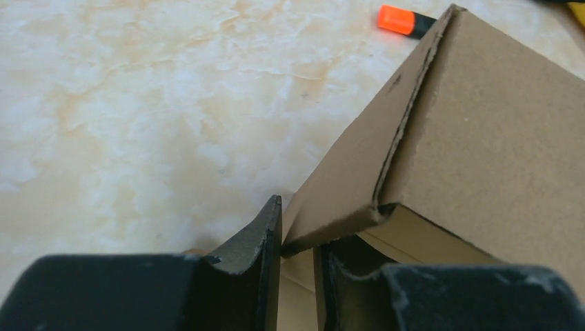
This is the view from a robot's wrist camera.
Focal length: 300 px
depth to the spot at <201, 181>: 22.5 cm.
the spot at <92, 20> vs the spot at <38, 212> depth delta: 5.0 cm.
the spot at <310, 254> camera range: 22.5 cm.
